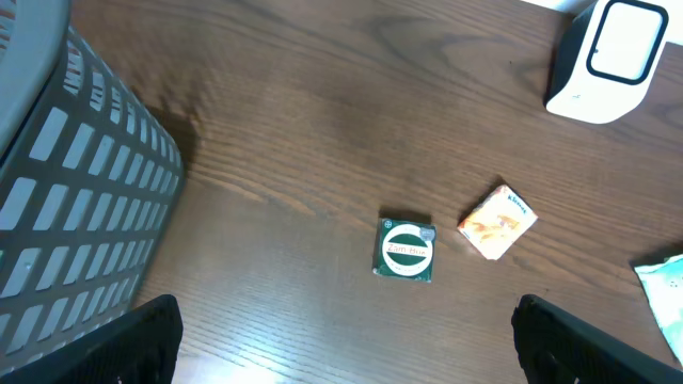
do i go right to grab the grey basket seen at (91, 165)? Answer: Nope
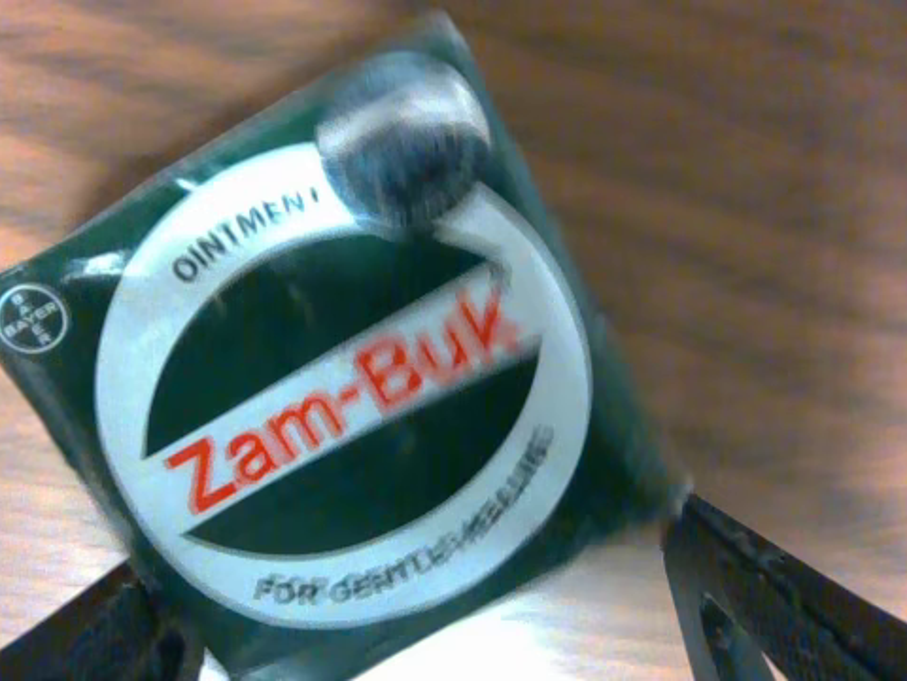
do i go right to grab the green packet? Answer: Nope
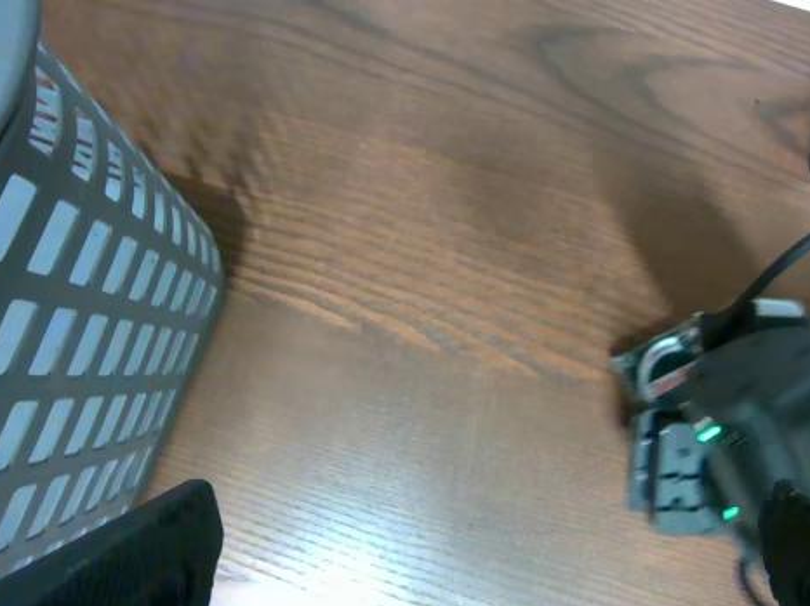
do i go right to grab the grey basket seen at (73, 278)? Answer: Nope
